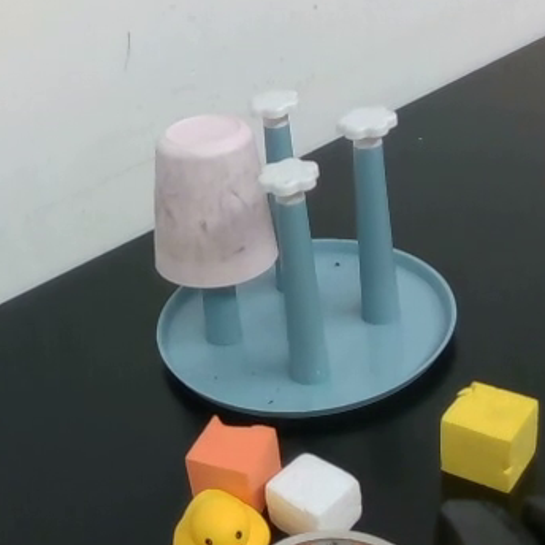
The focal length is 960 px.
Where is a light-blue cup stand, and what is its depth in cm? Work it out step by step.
Pixel: (263, 377)
Edge pixels: (279, 240), (419, 375)
Apparent size = √((419 − 279)² + (375 − 240)²) = 194 px
Physical size ≈ 11.9 cm
Distance = focal length × physical size / apparent size = 960 × 11.9 / 194 = 58.9 cm
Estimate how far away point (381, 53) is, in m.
0.892
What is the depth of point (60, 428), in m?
0.591
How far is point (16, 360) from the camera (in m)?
0.663
